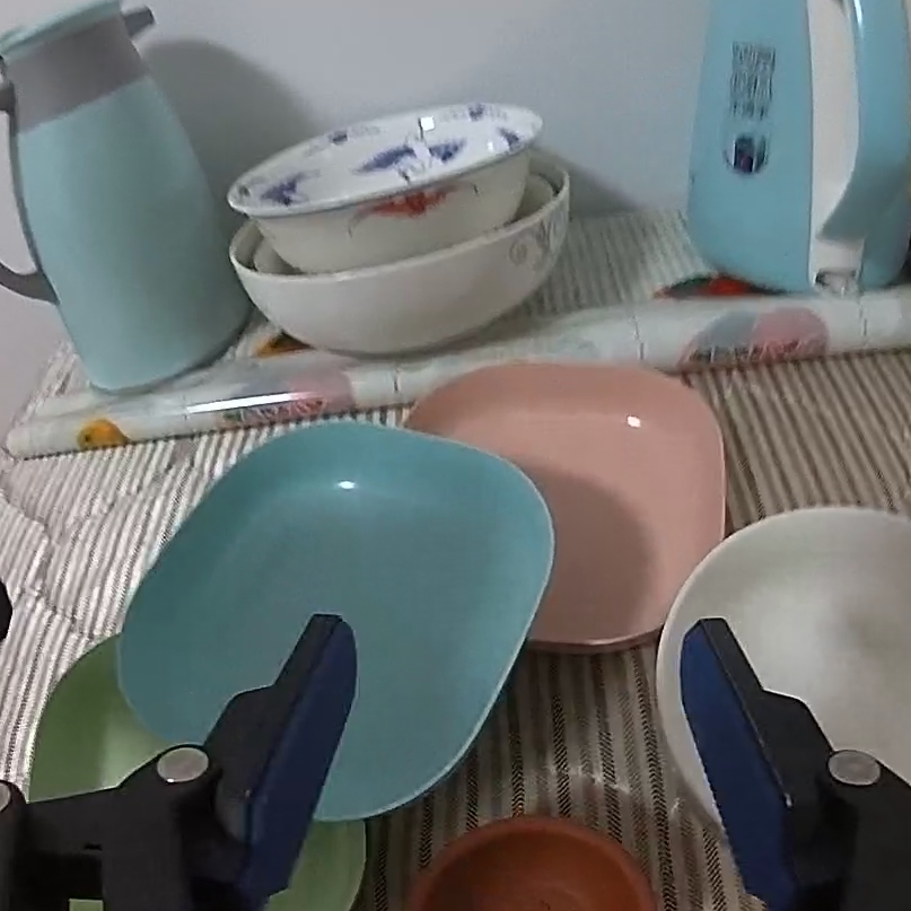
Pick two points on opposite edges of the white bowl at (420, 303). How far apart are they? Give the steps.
True size: about 16.1 cm
Opposite edges: (253, 302), (563, 240)
Apparent size = sqrt((563 - 253)^2 + (302 - 240)^2) = 316 px
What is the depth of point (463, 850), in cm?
17.9
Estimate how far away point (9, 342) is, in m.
0.502
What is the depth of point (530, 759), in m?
0.225
